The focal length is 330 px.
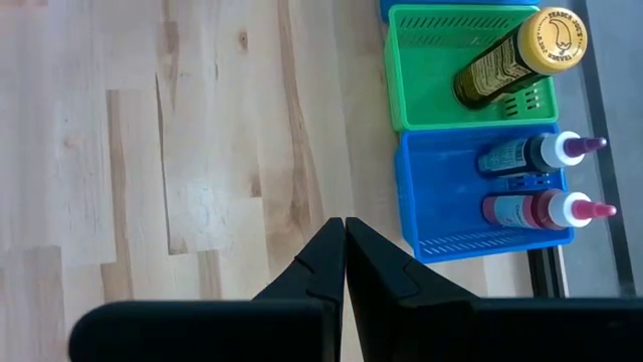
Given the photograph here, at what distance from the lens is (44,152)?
0.283 m

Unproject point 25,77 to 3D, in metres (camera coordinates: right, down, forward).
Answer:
(-0.259, -0.090, 0.285)

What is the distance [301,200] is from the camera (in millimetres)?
314

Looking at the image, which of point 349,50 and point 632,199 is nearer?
point 349,50

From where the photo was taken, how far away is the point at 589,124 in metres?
1.346

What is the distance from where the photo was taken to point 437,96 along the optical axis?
342 millimetres

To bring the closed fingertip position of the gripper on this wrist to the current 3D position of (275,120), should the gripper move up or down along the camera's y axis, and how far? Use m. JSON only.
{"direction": "up", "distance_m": 0.076}

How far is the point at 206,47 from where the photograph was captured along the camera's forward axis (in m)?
0.312

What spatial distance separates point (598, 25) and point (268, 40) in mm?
1734

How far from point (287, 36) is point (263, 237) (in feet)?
0.650

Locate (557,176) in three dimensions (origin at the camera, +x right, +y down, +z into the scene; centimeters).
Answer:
(21.8, -0.3, 29.8)

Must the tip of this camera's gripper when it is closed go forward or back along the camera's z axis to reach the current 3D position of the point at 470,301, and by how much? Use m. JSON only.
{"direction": "back", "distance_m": 0.073}

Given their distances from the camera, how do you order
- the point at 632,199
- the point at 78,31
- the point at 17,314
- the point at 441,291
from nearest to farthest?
the point at 441,291 → the point at 17,314 → the point at 78,31 → the point at 632,199

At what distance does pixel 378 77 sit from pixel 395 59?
5.7 centimetres

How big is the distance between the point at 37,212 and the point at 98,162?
64 mm

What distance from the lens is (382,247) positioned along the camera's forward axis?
81 mm

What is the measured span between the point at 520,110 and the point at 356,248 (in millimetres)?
323

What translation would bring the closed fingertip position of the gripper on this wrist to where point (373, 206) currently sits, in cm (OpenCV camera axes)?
(4.2, 0.8, 21.5)

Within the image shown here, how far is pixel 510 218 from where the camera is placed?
0.976 feet

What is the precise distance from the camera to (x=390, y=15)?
0.924 ft

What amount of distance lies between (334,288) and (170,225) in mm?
269

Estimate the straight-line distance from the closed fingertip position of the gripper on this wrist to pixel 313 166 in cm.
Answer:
21.2

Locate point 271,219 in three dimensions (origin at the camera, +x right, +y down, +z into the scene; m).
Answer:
(-0.045, 0.037, 0.308)

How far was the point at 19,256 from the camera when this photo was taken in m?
0.273

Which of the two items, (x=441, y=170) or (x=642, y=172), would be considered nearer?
(x=441, y=170)

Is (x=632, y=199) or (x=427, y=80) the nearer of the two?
(x=427, y=80)

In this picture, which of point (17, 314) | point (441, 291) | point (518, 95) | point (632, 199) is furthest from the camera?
point (632, 199)
